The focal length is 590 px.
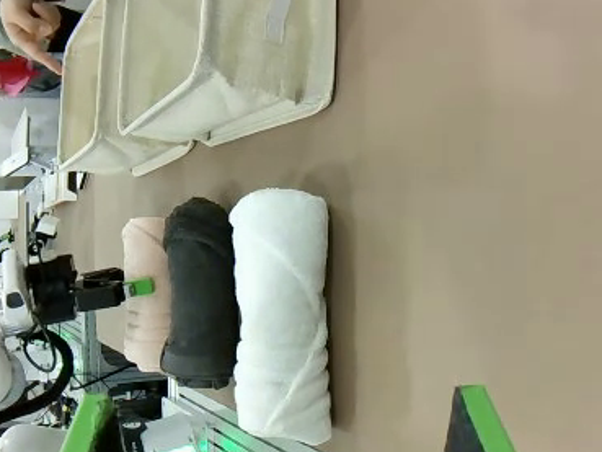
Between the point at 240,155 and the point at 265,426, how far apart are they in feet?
1.052

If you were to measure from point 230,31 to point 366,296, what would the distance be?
241 millimetres

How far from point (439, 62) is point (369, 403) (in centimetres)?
27.3

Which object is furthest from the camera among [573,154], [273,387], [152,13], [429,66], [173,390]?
[173,390]

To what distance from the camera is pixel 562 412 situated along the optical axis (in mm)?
316

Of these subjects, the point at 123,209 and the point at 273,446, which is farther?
the point at 123,209

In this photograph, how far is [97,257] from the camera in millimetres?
1228

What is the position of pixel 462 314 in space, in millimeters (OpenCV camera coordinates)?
(110, 59, 389)

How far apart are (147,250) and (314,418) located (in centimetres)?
39.5

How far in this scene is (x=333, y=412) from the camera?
0.506 m

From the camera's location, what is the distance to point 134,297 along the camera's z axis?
0.788 metres

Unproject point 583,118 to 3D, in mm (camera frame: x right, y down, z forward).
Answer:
(164, -64, 314)

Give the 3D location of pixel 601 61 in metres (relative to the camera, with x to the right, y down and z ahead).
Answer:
(0.173, -0.097, 0.303)

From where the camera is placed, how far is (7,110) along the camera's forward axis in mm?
4799

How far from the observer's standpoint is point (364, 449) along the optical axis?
469 millimetres

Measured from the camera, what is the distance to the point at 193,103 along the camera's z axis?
0.523 metres

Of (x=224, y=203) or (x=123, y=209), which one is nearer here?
(x=224, y=203)

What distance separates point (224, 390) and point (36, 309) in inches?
10.83

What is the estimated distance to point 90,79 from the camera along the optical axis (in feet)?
3.133

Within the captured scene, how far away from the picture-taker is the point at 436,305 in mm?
410

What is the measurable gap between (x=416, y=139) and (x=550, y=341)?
0.181 meters

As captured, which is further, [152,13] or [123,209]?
[123,209]

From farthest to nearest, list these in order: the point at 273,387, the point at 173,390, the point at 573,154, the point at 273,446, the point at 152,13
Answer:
the point at 173,390
the point at 273,446
the point at 152,13
the point at 273,387
the point at 573,154
